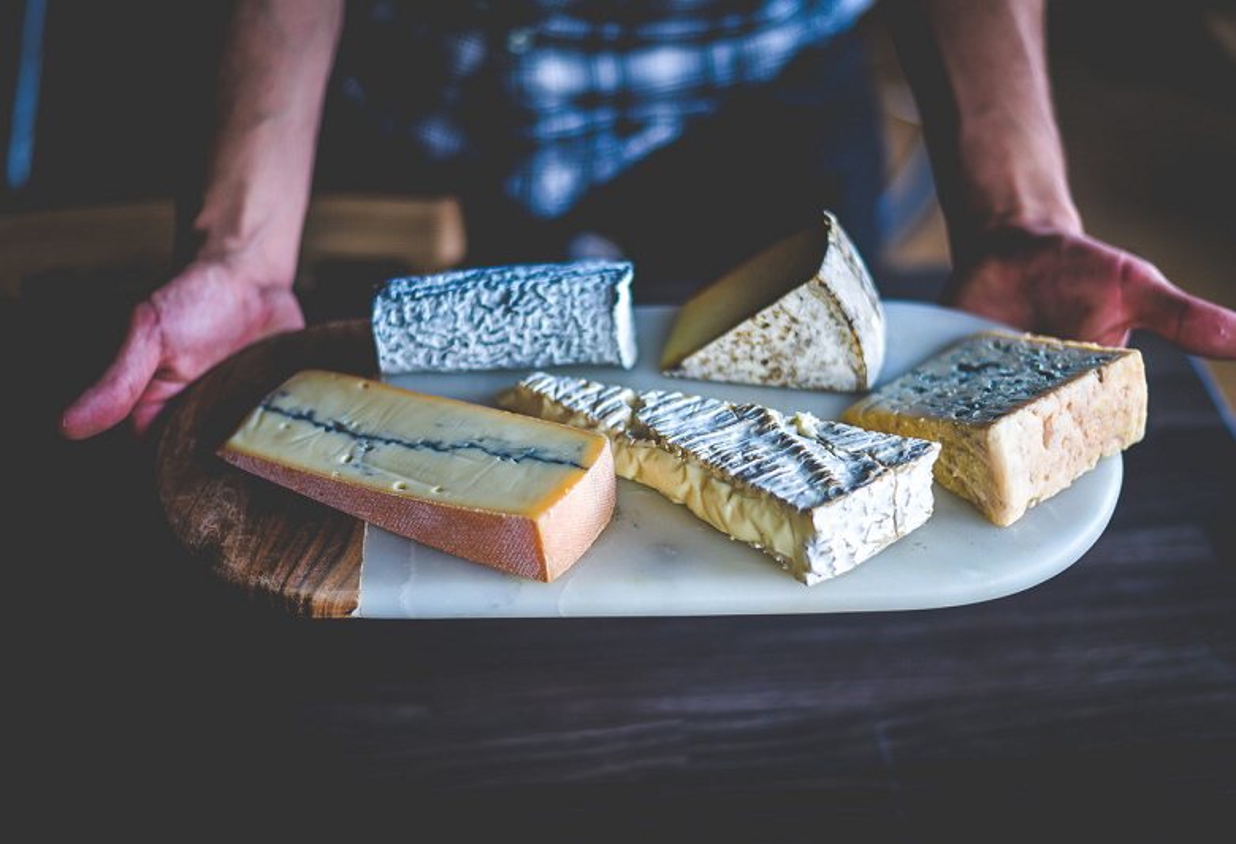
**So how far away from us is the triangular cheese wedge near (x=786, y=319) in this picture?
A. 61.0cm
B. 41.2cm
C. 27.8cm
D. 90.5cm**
B

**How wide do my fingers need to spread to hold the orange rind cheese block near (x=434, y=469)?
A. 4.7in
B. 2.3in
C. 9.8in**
B

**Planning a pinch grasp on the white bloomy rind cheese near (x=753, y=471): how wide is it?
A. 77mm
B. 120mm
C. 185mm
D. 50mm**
D

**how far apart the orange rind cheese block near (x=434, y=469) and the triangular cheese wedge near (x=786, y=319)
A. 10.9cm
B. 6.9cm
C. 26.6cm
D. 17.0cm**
D

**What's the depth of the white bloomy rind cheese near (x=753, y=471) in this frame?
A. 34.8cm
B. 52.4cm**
A

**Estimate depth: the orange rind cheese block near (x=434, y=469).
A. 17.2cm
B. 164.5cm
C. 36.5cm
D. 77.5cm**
C

